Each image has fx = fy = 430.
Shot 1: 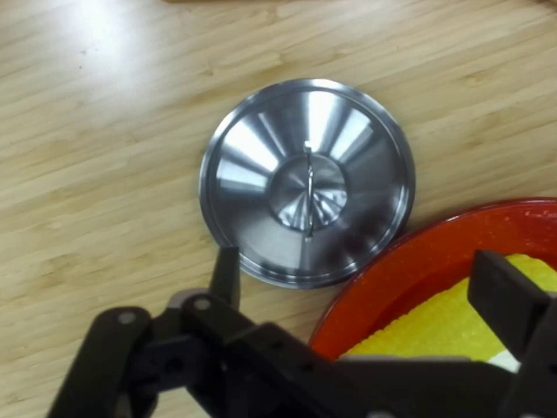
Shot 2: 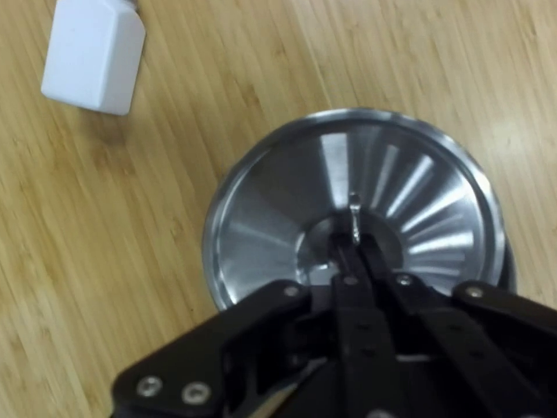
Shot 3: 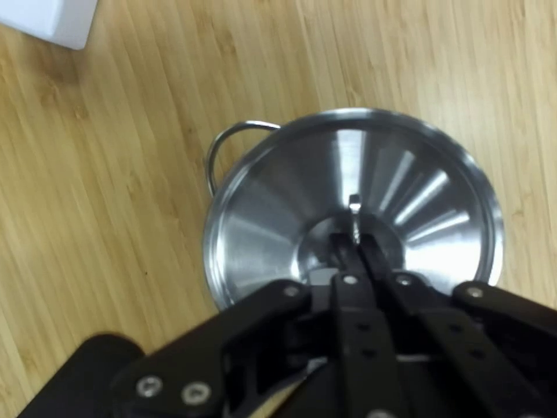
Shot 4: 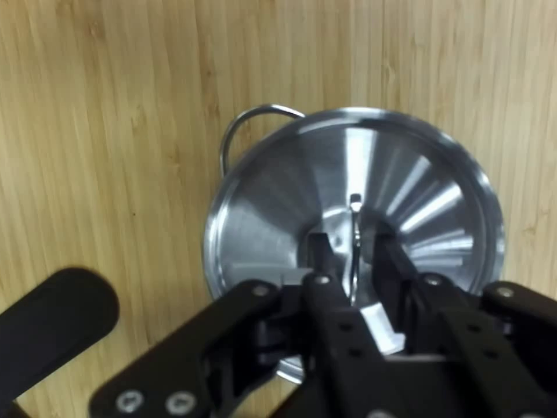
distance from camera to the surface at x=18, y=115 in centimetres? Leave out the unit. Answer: 23.9
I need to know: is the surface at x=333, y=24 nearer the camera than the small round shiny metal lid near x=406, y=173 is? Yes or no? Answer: no
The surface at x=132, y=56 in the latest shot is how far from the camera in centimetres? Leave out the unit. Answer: 22.7
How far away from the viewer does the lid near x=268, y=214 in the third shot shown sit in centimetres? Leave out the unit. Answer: 17.7
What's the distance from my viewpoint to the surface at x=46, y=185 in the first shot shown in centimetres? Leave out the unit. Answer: 24.4
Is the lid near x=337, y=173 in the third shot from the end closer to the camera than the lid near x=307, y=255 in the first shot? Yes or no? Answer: yes
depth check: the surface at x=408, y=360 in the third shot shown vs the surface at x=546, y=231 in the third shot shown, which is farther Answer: surface at x=546, y=231 in the third shot shown
